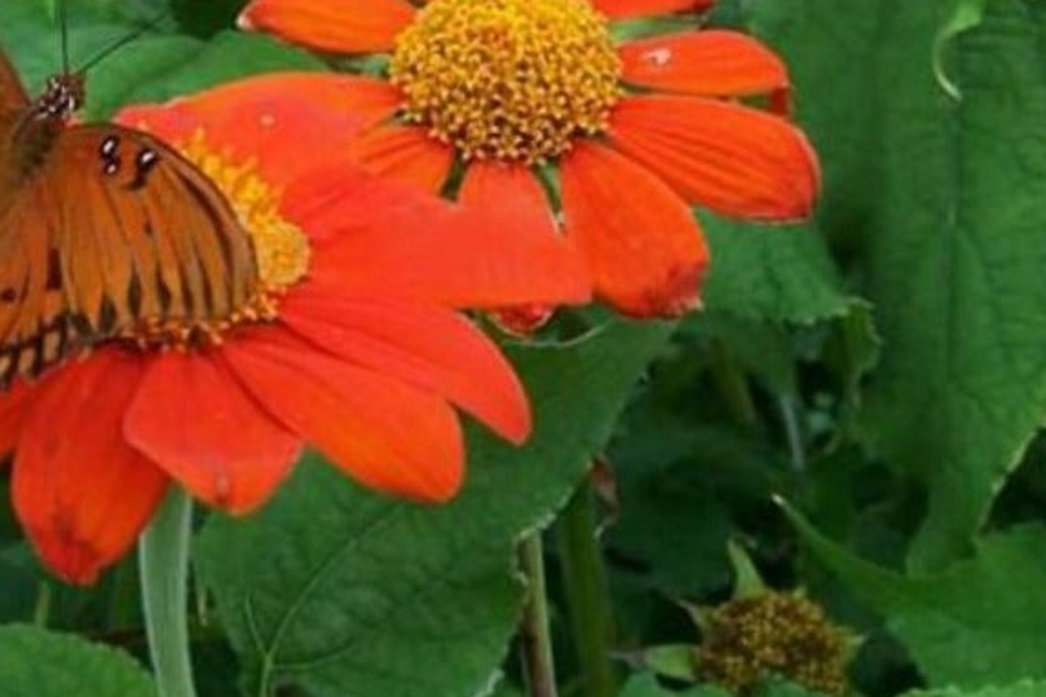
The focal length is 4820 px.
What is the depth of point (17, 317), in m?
0.459
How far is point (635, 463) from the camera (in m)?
0.668
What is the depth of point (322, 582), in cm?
52.0
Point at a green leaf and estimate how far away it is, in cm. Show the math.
Location: (414, 562)
Edges: (256, 679), (666, 335)
Apparent size = sqrt((666 - 256)**2 + (679 - 335)**2) = 535 px
Real size ~ 5.7 cm
Distance from the camera = focal length * real size / apparent size = 4820 * 5.7 / 535 = 51.4 cm
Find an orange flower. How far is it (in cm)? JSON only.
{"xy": [249, 377], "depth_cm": 46.6}
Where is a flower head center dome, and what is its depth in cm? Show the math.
Location: (507, 68)
Edges: (392, 63), (619, 74)
Apparent size = sqrt((619 - 392)**2 + (74 - 63)**2) = 227 px
Real size ~ 2.5 cm
Distance from the camera = focal length * real size / apparent size = 4820 * 2.5 / 227 = 53.1 cm
